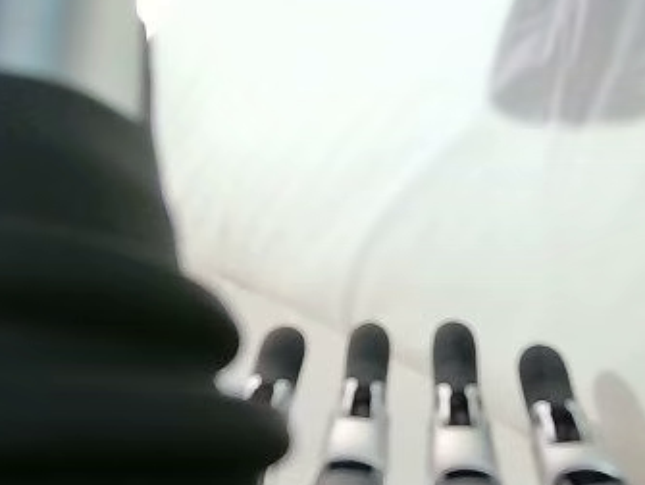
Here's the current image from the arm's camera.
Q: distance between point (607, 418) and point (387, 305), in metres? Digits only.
0.136

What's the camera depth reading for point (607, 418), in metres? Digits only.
0.255

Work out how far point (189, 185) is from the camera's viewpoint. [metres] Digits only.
0.599

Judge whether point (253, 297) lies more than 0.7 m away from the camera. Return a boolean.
False

